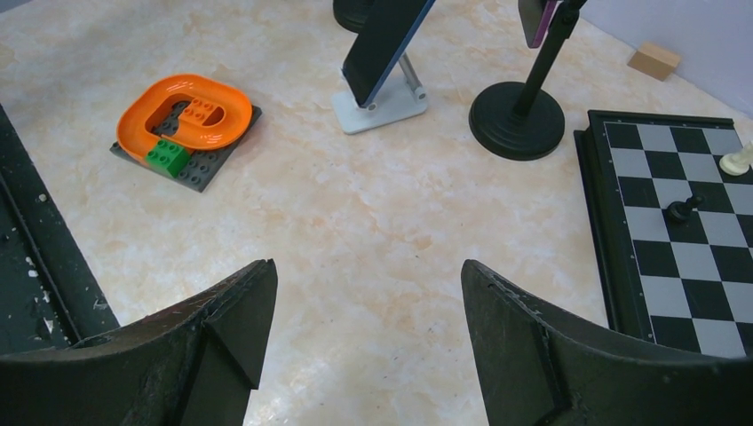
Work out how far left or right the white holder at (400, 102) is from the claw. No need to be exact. Should be 3 centimeters right.
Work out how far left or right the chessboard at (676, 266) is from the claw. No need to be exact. Should be 28 centimeters right.
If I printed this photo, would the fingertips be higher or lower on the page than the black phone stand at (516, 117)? The fingertips are lower in the photo.
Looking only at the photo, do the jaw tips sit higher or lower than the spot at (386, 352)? In the photo, the jaw tips appear higher than the spot at (386, 352).
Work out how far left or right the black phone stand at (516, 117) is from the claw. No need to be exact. Should be 17 centimeters right.
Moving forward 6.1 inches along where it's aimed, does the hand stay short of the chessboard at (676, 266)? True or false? False
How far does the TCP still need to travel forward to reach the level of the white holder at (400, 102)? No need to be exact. 33 centimeters in the pointing direction.
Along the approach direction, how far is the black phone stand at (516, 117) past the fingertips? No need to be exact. I'd say 30 centimeters.
